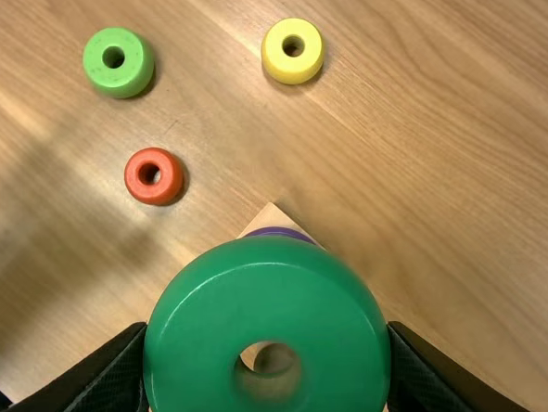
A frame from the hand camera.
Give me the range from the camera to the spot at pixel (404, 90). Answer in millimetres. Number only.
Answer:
291
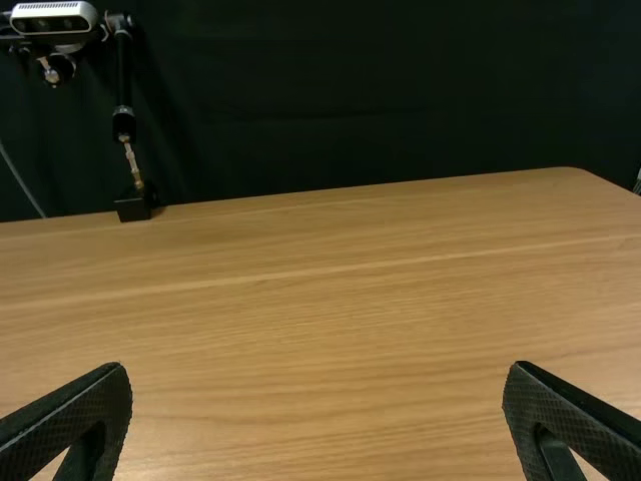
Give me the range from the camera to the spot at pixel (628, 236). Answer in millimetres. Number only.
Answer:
436
